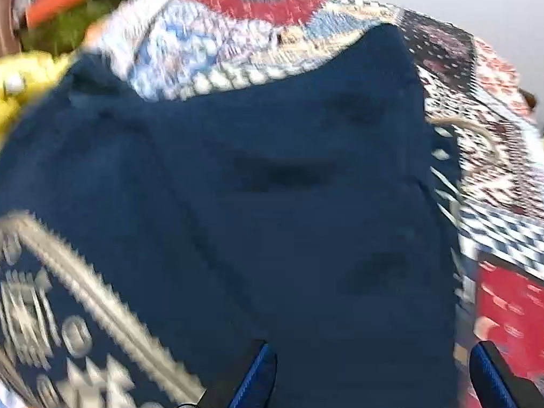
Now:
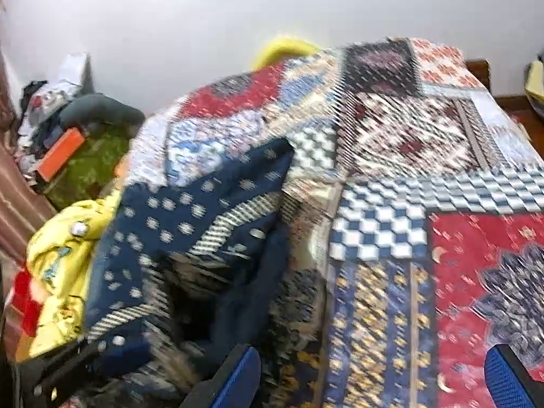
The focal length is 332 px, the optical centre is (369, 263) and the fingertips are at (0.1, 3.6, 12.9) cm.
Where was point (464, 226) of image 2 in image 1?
[522, 295]
